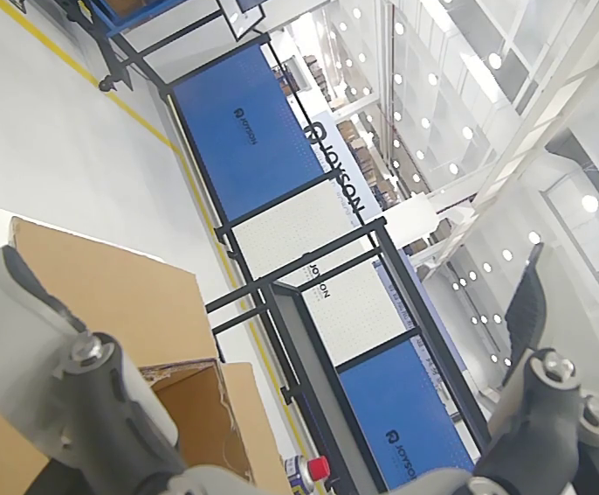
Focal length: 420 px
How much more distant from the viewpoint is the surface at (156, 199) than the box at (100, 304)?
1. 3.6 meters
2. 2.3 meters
2.
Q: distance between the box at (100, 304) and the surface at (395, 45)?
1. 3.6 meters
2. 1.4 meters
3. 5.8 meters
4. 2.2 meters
3.
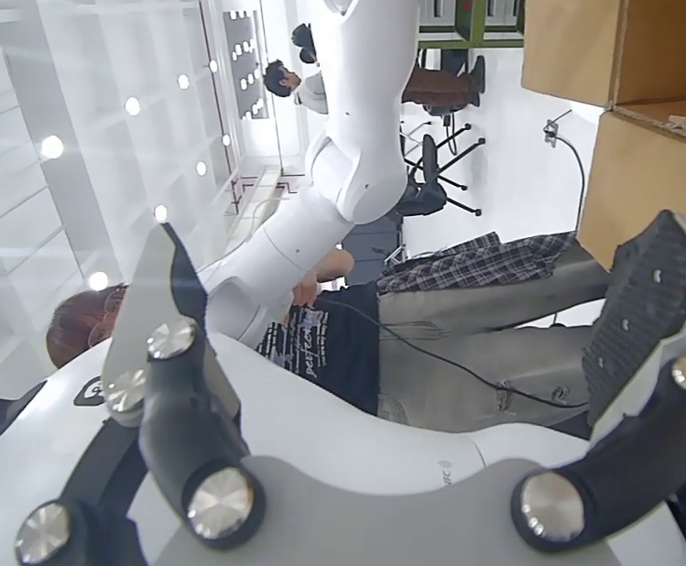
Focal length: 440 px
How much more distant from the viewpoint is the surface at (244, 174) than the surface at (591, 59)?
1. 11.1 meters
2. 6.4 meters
2.
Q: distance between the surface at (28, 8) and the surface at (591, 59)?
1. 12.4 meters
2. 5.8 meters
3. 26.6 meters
2.
